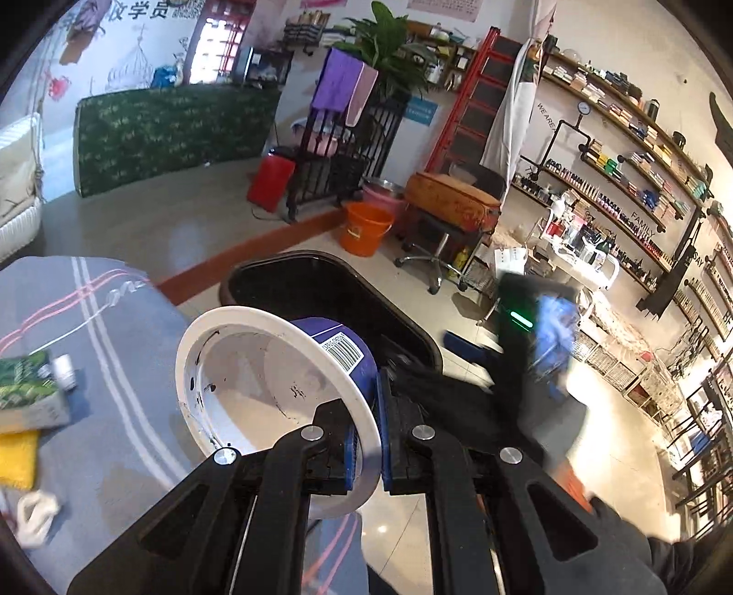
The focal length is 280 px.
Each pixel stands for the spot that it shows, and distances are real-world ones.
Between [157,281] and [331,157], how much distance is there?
3.840 ft

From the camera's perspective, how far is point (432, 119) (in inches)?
68.95

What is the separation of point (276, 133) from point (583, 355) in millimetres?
3328

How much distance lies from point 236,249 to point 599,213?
7.152 ft

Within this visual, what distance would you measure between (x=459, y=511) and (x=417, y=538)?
88.1 cm

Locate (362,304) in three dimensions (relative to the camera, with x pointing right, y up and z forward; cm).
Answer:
(-1.0, 0.4, 43.0)

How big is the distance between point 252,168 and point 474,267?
2000 mm

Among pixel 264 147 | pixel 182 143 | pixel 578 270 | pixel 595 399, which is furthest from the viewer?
pixel 264 147

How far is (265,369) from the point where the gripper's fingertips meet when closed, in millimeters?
51

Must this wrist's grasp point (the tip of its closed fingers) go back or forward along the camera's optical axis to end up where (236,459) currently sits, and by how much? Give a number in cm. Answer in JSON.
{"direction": "back", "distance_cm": 6.6}

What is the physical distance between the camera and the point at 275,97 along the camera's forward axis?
81.78 inches

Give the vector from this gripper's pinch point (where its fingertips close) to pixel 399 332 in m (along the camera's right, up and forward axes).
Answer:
(0.043, 0.000, 0.261)

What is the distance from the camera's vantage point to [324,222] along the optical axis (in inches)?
69.50

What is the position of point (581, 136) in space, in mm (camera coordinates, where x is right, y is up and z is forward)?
(1439, 1159, 1226)

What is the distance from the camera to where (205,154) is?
1.847 m

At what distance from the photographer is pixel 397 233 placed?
6.820ft

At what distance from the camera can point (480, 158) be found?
1586mm

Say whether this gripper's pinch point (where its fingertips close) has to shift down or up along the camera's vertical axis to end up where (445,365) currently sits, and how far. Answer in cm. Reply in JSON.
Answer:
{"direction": "down", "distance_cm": 22.8}

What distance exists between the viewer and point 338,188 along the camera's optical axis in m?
1.856

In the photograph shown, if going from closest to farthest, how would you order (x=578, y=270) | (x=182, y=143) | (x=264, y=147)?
(x=578, y=270) < (x=182, y=143) < (x=264, y=147)

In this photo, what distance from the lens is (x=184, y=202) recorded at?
1359mm

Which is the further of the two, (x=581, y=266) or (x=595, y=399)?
(x=595, y=399)

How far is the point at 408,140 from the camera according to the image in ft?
6.298

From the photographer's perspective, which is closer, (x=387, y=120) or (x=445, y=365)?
(x=445, y=365)

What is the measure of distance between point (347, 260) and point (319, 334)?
1571 millimetres

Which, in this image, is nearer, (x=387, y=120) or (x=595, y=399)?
(x=595, y=399)

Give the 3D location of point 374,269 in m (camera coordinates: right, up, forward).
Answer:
(0.033, 0.223, 1.661)
